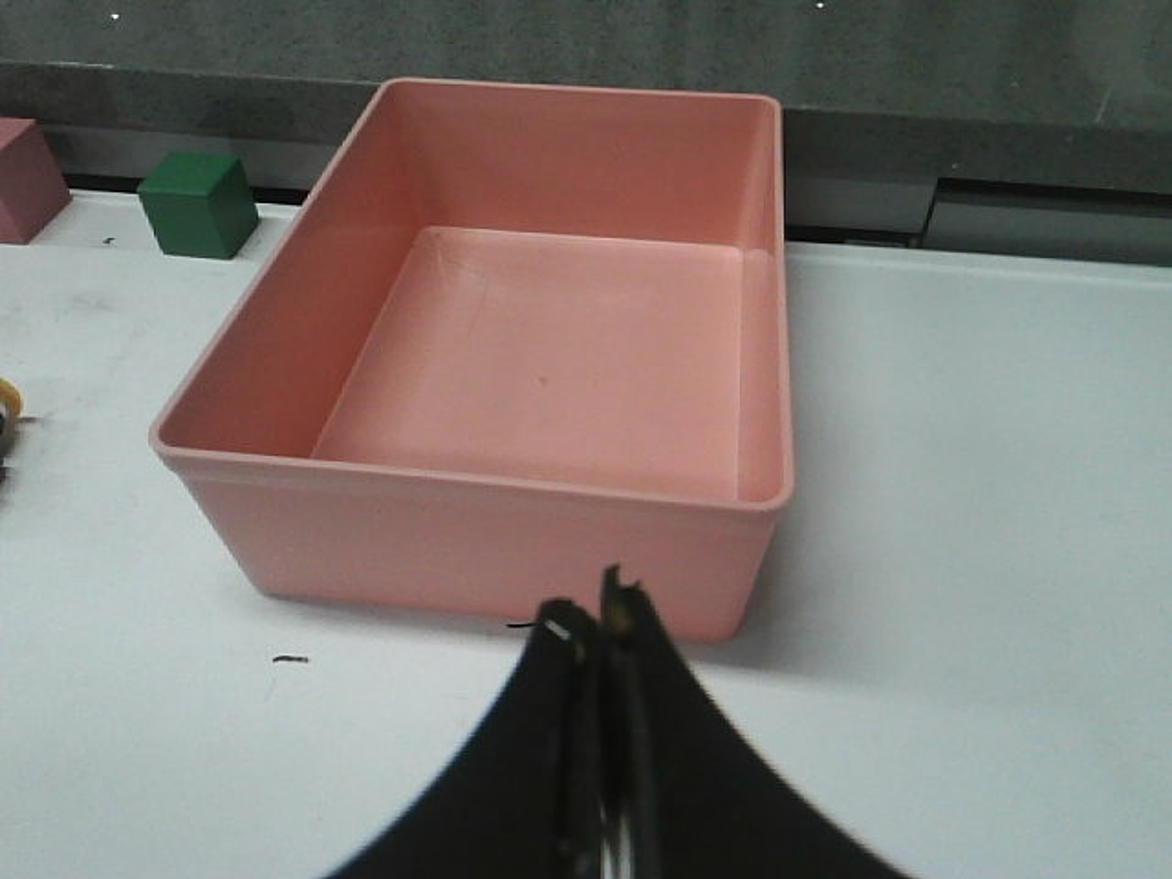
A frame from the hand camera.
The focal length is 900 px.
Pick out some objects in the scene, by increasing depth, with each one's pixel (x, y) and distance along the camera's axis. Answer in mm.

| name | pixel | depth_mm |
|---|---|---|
| pink plastic bin | [513, 345] | 526 |
| green block | [193, 204] | 566 |

